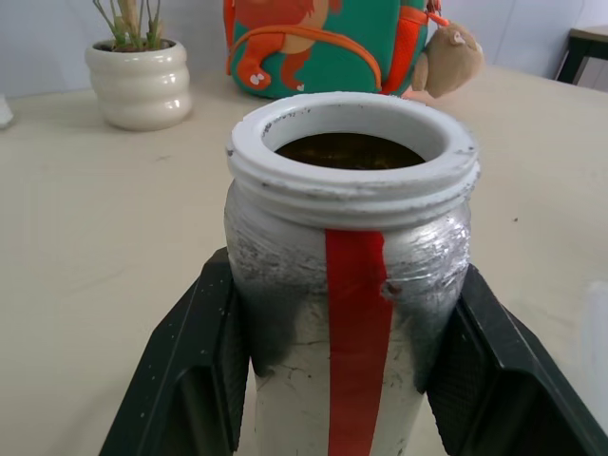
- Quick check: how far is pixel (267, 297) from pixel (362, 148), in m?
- 0.037 m
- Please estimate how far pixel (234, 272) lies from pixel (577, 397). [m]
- 0.060 m
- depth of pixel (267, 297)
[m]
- 0.064 m
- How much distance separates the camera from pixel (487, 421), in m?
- 0.062 m
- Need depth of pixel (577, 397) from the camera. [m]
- 0.058 m
